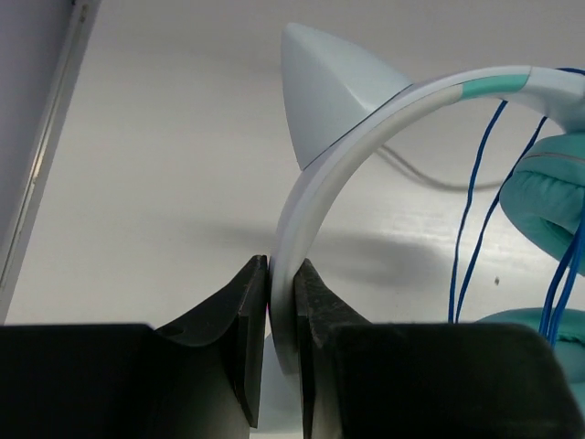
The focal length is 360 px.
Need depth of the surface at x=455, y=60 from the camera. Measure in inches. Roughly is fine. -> 14 in.
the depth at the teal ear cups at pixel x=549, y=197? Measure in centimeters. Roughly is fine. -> 13 cm.
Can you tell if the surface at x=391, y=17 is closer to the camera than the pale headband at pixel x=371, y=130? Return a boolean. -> False
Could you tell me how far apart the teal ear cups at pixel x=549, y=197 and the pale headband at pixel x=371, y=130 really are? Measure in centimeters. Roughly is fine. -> 8 cm.
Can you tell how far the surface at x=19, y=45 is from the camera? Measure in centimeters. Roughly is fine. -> 41 cm.
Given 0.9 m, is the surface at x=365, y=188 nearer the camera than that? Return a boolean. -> True
